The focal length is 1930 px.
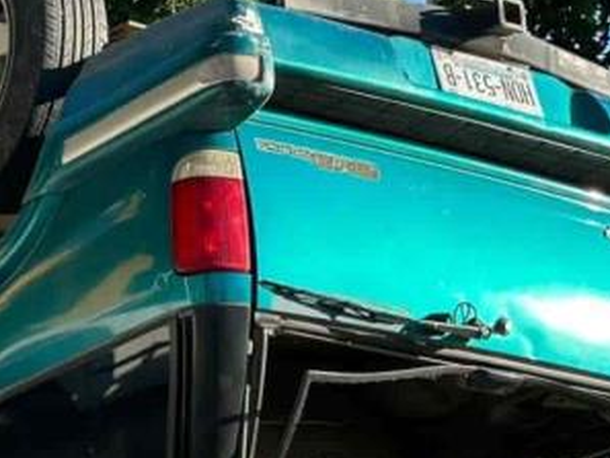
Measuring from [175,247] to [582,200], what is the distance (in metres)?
1.35

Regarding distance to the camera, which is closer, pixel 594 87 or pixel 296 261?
pixel 296 261

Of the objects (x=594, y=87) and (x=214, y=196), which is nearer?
(x=214, y=196)

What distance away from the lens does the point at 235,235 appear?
4.60 meters

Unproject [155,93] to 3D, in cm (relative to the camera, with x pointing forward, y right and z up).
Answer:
(472, -37, 33)

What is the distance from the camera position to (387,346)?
4.80 m

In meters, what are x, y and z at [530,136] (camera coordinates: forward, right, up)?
(5.23, 0.61, 0.25)

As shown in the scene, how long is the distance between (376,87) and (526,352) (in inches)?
31.2

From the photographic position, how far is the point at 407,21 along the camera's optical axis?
17.1ft

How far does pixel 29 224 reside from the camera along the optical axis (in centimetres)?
509

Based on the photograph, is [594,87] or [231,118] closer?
[231,118]

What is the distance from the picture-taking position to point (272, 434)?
5373mm

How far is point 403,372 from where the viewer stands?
4721mm

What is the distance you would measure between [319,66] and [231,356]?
79 centimetres

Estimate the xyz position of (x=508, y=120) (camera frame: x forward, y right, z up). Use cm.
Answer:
(517, 54, 29)

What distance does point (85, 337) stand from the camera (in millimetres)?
4865

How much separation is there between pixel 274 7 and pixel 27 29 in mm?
714

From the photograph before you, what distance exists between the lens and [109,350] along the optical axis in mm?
4799

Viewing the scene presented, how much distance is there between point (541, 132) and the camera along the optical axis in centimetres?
523

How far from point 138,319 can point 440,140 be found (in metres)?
0.99

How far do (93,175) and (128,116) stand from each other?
8.6 inches
